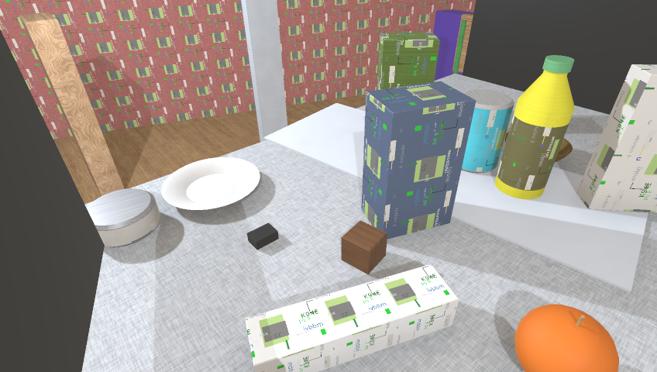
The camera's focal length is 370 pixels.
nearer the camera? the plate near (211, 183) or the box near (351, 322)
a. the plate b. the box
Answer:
b
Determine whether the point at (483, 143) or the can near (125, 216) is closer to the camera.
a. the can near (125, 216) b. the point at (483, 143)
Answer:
a
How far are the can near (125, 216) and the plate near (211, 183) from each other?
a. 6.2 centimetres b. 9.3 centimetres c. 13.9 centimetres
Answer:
c
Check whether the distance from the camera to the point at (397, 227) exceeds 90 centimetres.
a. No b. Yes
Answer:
a
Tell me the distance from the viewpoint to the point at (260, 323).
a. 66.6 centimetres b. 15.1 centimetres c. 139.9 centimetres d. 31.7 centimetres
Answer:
d
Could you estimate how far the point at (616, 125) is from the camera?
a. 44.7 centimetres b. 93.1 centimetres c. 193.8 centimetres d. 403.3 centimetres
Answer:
a
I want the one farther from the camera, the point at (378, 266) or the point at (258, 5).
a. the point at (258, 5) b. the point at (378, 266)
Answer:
a
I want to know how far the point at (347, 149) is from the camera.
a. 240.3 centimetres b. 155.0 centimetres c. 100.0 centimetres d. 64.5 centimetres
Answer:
d
